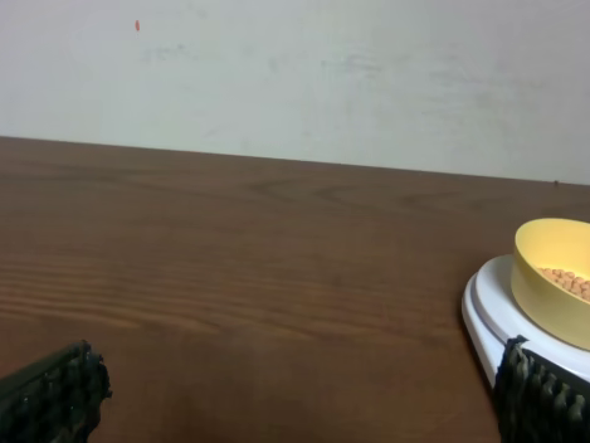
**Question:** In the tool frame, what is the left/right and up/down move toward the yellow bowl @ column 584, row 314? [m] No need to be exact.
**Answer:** right by 0.18 m, then down by 0.09 m

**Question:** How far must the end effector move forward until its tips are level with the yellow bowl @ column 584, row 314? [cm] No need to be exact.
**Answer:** 14 cm

